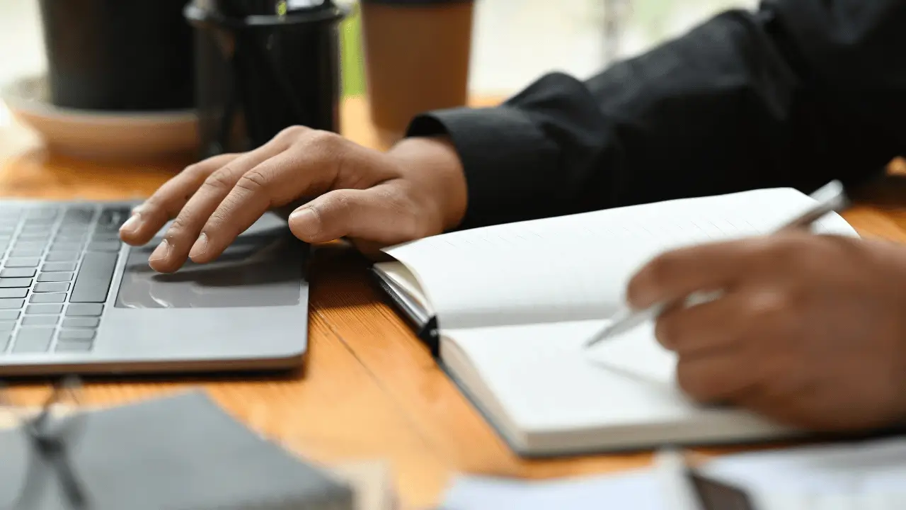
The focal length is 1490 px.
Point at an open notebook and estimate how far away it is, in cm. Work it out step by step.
Pixel: (559, 309)
Edges: (407, 312), (853, 232)
Span in the image = √((853 - 407)² + (312 - 232)²) = 453 px
True span ≈ 19.5 cm
Depth = focal length × true span / span in the image = 1490 × 19.5 / 453 = 64.1 cm
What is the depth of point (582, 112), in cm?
83.1
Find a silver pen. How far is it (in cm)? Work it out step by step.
Pixel: (636, 319)
Edges: (587, 348), (844, 191)
Span in the image = √((844 - 587)² + (348 - 191)²) = 301 px
True span ≈ 11.8 cm
Depth = focal length × true span / span in the image = 1490 × 11.8 / 301 = 58.4 cm
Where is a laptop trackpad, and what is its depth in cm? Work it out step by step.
Pixel: (222, 277)
Edges: (117, 293), (304, 262)
Span in the image = √((304 - 117)² + (293 - 262)²) = 190 px
True span ≈ 8.9 cm
Depth = focal length × true span / span in the image = 1490 × 8.9 / 190 = 69.8 cm
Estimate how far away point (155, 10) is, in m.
0.960
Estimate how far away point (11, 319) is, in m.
0.654
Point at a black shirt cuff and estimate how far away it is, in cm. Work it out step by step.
Pixel: (495, 160)
Edges: (449, 110), (539, 209)
Span in the image = √((539 - 449)² + (209 - 110)²) = 134 px
True span ≈ 7.1 cm
Depth = focal length × true span / span in the image = 1490 × 7.1 / 134 = 78.9 cm
